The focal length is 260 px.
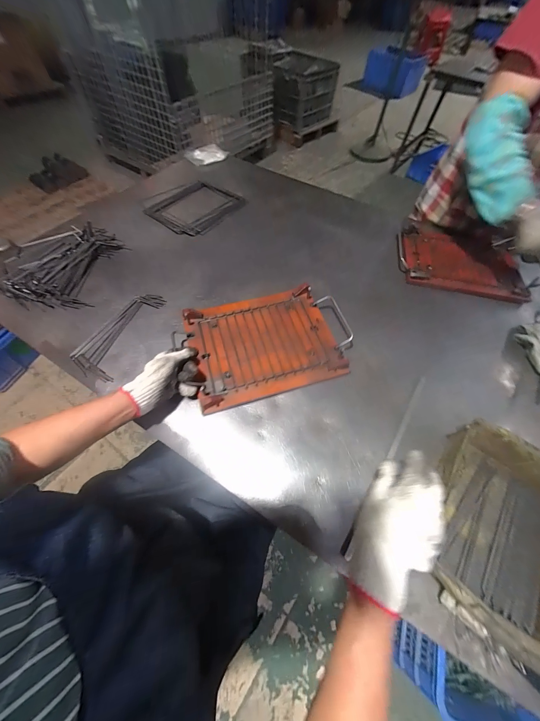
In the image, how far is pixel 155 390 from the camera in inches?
17.40

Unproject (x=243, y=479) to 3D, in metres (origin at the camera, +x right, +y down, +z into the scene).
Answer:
(-0.045, 0.203, 0.452)

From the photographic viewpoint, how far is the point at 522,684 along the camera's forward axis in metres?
0.333

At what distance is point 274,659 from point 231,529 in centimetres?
66.7

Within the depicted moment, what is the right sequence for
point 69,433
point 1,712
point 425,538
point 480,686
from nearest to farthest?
point 1,712 → point 425,538 → point 69,433 → point 480,686

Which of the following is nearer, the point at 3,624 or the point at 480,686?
the point at 3,624

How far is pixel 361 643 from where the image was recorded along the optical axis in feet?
0.860

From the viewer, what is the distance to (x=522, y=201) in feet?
1.830

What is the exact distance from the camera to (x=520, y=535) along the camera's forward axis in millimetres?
411

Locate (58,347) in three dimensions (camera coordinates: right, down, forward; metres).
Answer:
(-0.465, -0.028, 0.584)

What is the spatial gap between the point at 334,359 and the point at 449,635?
1.415 ft

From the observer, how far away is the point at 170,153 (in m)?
1.934

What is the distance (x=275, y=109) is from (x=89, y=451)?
2.781m

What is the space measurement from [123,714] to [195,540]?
25.0 cm

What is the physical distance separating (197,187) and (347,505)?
3.335 feet

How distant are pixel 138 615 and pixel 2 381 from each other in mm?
1477

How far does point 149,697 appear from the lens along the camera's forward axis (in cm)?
19.7

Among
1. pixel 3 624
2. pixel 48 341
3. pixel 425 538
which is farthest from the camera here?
pixel 48 341

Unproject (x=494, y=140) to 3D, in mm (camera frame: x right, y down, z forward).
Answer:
(477, -466, 561)

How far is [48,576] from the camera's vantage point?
212 mm

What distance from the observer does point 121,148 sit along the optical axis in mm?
2134

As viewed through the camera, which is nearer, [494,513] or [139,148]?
[494,513]

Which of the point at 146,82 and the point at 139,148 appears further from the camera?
the point at 139,148
